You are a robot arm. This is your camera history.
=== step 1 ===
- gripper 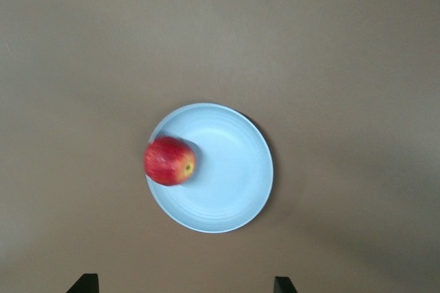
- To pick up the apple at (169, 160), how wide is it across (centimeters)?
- ~7.5 centimetres
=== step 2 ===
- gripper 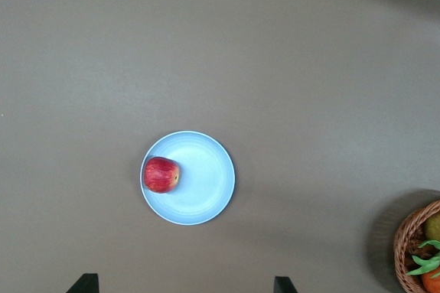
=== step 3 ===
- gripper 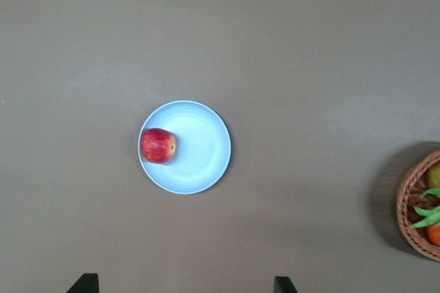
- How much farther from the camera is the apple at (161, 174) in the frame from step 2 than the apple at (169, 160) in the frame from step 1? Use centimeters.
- 16.7 centimetres
